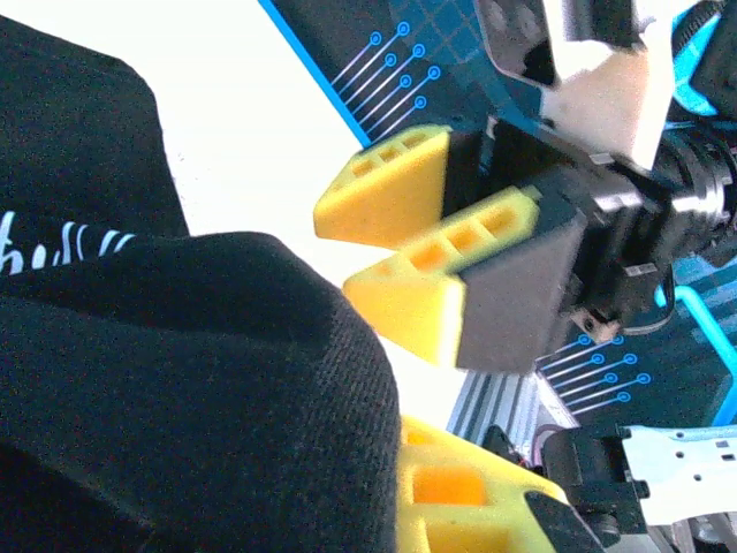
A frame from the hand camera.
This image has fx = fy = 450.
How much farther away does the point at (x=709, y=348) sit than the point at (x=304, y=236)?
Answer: 148 millimeters
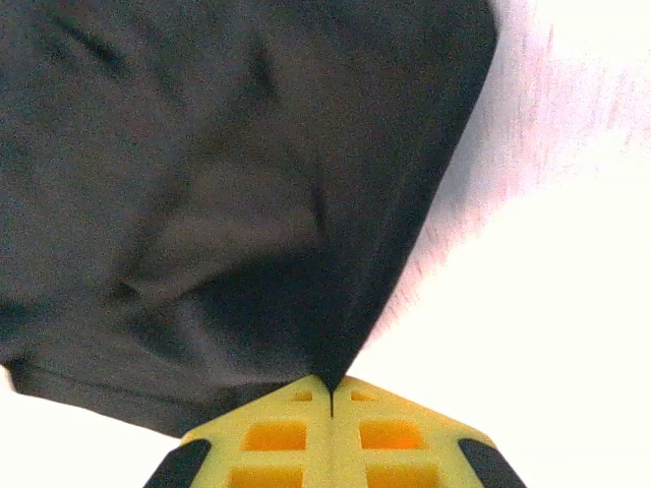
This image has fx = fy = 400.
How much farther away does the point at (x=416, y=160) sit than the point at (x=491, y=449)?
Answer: 126 millimeters
